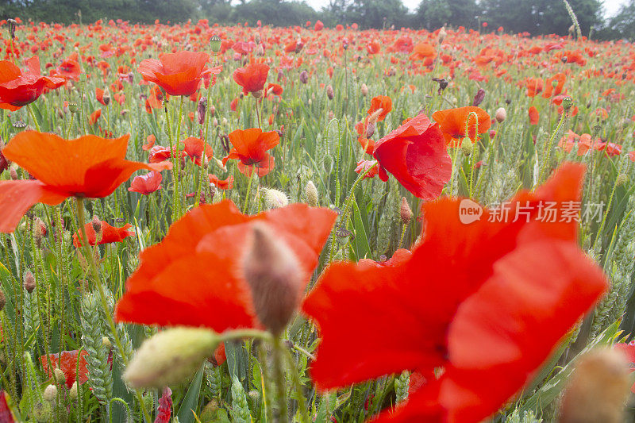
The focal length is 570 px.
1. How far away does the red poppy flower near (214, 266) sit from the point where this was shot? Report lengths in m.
~0.15m
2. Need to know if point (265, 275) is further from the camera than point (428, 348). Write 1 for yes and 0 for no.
0
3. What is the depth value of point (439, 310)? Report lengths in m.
~0.16m
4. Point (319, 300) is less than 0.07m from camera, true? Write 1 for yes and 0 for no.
0
